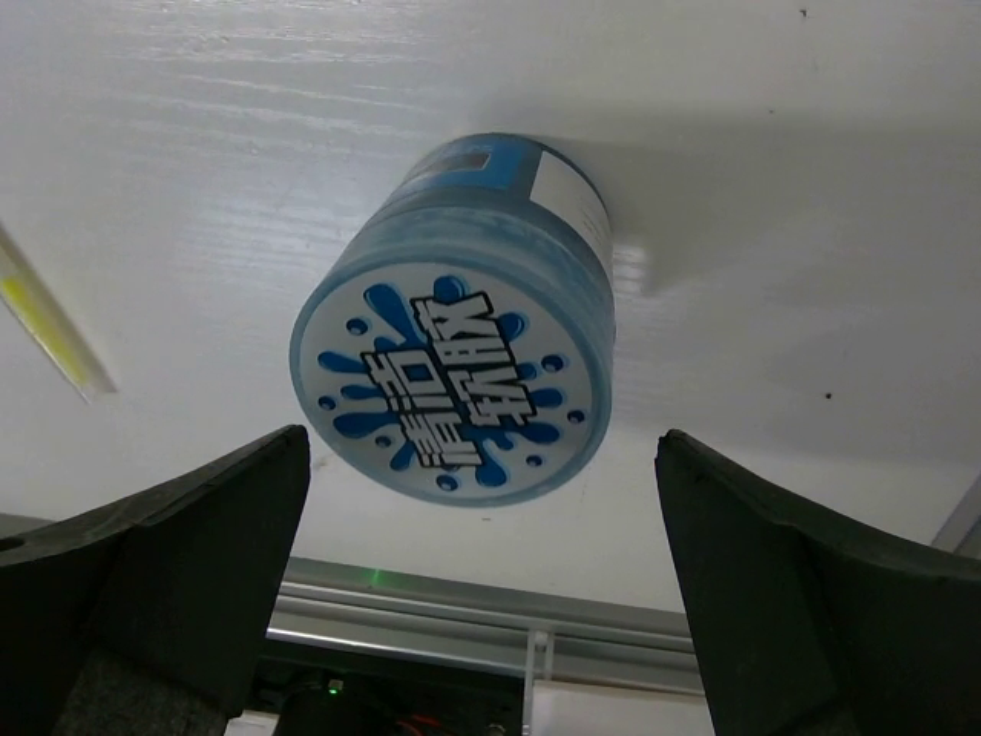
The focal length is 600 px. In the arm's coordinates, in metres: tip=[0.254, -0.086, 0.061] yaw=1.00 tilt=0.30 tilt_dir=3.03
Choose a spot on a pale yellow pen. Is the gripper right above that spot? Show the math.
Pale yellow pen: pixel (25, 295)
Where the gripper would land: (480, 441)
Gap right in the image ~ -0.167 m
Gap up in the image ~ 0.005 m
Image right, in the arm's axes = (cos(yaw), sin(yaw)) = (cos(1.00), sin(1.00)) = (0.540, 0.841)
Image up, in the arm's axes = (-sin(yaw), cos(yaw)) = (-0.841, 0.540)
Move = gap right * image right + gap up * image up = -0.167 * (0.540, 0.841) + 0.005 * (-0.841, 0.540) = (-0.094, -0.138) m
Target = tip + move = (0.254, -0.086) + (-0.094, -0.138) = (0.160, -0.224) m
Distance to move = sqrt((-0.094)**2 + (-0.138)**2) = 0.167 m
Lined up (within 0.02 m)? 0.167 >= 0.02, so no
